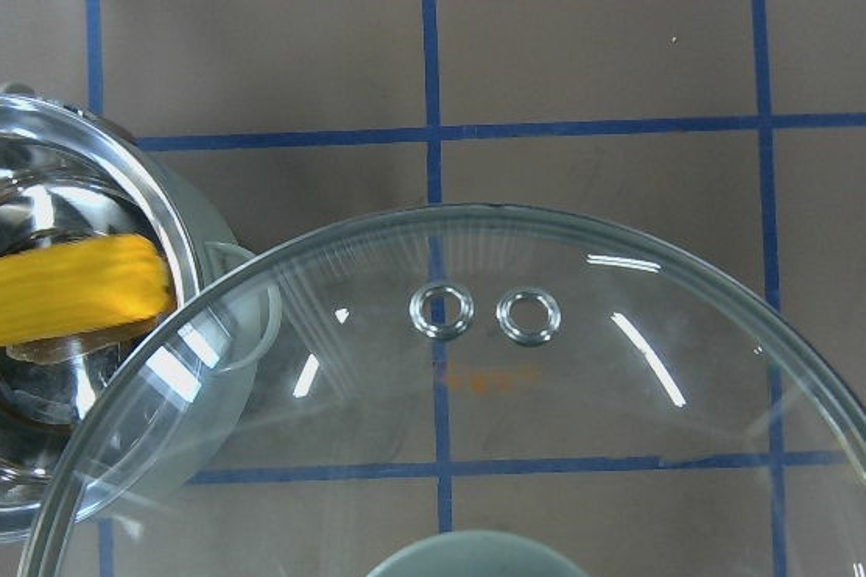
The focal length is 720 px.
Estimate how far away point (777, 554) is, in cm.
48.8
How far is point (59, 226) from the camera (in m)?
0.46
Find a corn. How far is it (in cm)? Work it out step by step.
Pixel: (103, 281)
Edges: (32, 251), (48, 337)
Size in the image = √((48 - 32)² + (337 - 251)²) = 87 px
True size ≈ 5.0 cm
Depth = focal length × true size / size in the image = 720 × 5.0 / 87 = 41.4 cm
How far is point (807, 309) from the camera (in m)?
0.51
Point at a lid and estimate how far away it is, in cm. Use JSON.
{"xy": [536, 429], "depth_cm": 50.2}
